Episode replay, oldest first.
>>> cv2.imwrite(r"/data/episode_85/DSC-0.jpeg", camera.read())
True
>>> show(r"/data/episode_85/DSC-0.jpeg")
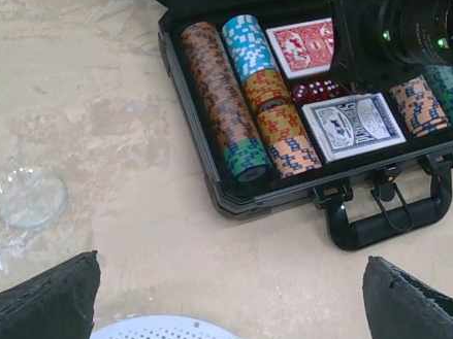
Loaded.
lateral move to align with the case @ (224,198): Left: 1.7 cm
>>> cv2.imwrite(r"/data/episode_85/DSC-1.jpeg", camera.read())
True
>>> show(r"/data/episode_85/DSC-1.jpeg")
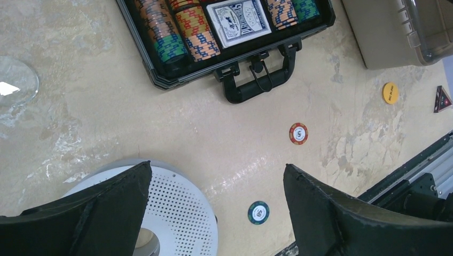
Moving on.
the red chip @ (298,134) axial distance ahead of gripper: 19.1 cm
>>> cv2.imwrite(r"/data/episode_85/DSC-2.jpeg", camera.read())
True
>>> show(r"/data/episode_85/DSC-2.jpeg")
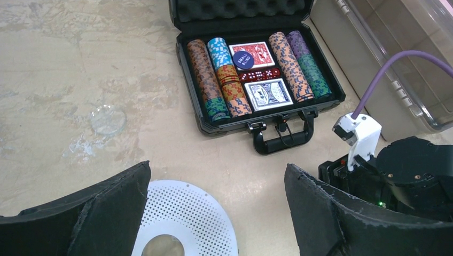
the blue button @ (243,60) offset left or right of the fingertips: Right: 3.8 cm
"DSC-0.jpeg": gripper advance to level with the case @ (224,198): 16.0 cm
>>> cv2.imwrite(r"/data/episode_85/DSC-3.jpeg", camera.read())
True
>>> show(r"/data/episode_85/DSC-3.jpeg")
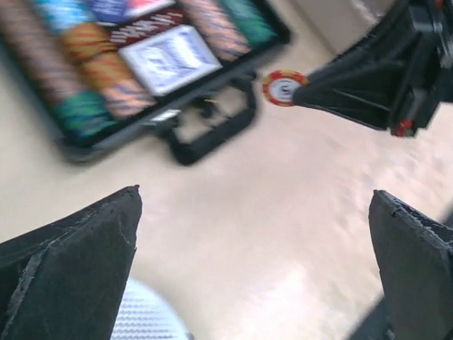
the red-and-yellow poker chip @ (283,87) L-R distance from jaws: Right: 1.5 cm
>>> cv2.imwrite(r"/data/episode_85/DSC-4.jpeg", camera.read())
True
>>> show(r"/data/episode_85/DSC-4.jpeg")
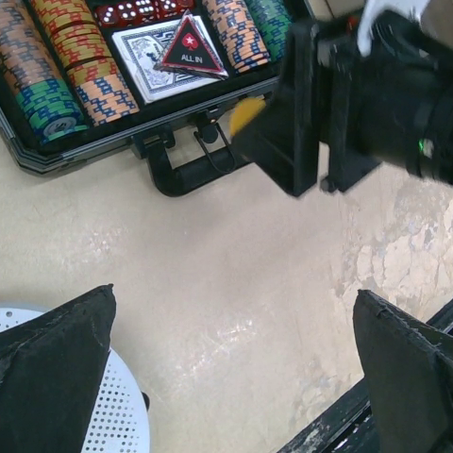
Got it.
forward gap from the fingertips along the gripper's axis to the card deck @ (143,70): 25.9 cm
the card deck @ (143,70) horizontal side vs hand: Left
